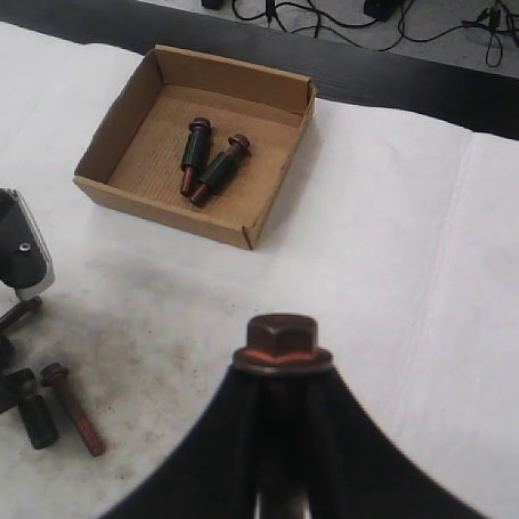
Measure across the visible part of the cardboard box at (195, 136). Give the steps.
Real size ≈ 15.8 cm
Edges: (168, 225), (220, 57)
Apparent size = √((220 − 168)² + (225 − 57)²) = 176 px
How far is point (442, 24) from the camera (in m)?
1.525
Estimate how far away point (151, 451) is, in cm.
39.3
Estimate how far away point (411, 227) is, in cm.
45.1
